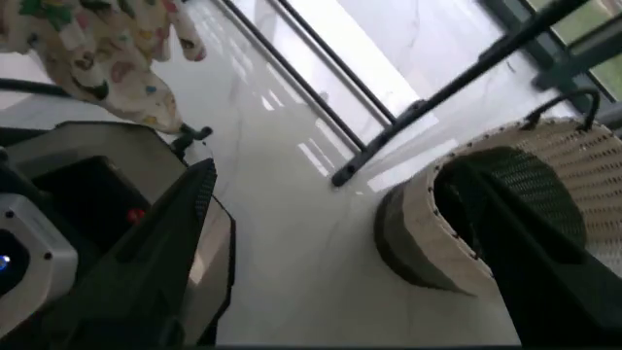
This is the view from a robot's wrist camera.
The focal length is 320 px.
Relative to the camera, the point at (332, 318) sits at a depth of 84.4 centimetres.
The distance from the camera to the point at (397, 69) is 104.0 centimetres.
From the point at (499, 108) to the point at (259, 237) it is 92.9 centimetres.
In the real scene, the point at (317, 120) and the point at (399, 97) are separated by 29.2 centimetres, point to point.
